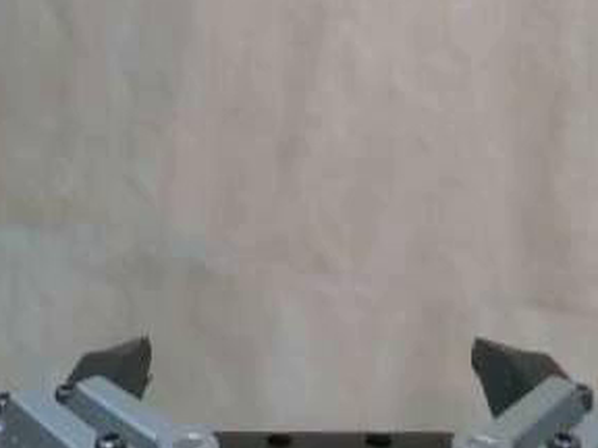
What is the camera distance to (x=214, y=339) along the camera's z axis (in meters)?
0.46

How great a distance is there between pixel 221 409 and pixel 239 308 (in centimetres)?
5.4

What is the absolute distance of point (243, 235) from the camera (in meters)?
0.45

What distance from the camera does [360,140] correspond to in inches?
17.36

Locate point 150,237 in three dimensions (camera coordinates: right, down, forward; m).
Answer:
(-0.099, 0.006, 0.448)

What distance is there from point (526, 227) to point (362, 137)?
0.383ft

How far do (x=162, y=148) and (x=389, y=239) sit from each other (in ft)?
0.51

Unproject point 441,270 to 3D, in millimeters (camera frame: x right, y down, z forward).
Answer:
(94, 22, 451)

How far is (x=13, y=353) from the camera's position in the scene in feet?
1.50

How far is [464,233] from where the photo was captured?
0.45m

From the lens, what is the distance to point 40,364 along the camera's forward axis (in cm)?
45.9

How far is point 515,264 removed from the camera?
0.45 meters

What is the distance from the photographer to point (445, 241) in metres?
0.45

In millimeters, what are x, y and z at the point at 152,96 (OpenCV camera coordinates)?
(-97, -64, 437)

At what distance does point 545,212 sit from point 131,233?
0.897ft

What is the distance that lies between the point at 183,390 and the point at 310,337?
0.294 feet

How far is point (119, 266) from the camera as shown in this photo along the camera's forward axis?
45.0 cm

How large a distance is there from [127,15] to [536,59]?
26.8cm
